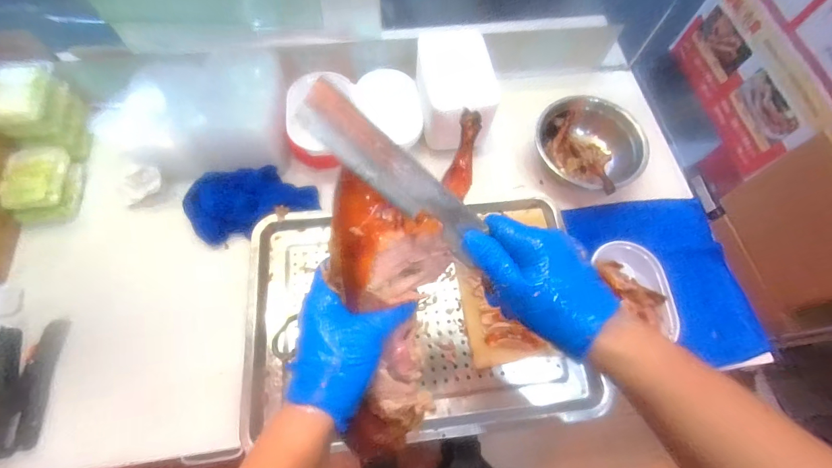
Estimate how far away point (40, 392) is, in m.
0.518
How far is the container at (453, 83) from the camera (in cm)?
64.6
